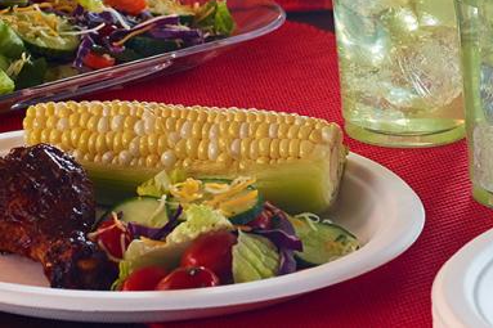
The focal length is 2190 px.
the corn on the cob seen at (196, 147) z-depth (centimetres) ... 98.1
the corn on the cob seen at (196, 147) real-world length (centimetres) ... 14.4
